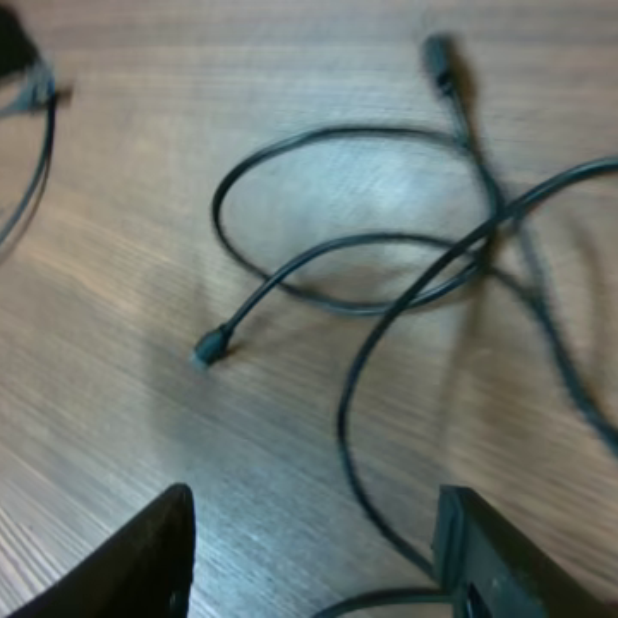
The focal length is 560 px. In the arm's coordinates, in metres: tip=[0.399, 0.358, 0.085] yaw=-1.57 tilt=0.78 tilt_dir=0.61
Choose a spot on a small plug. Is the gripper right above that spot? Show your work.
Small plug: pixel (210, 351)
Where the gripper would land: (469, 467)
Offset right in the image: about -0.103 m
Offset up in the image: about 0.040 m
Image right, in the arm's axes = (cos(yaw), sin(yaw)) = (cos(-1.57), sin(-1.57)) = (0.001, -1.000)
Image up, in the arm's axes = (-sin(yaw), cos(yaw)) = (1.000, 0.001)
Move = offset right * image right + offset up * image up = -0.103 * (0.001, -1.000) + 0.040 * (1.000, 0.001) = (0.040, 0.103) m
Target = tip + move = (0.399, 0.358) + (0.040, 0.103) = (0.439, 0.461) m
Length of the move = sqrt(0.040^2 + 0.103^2) = 0.110 m
Lined up (within 0.02 m)? 0.110 >= 0.02, so no
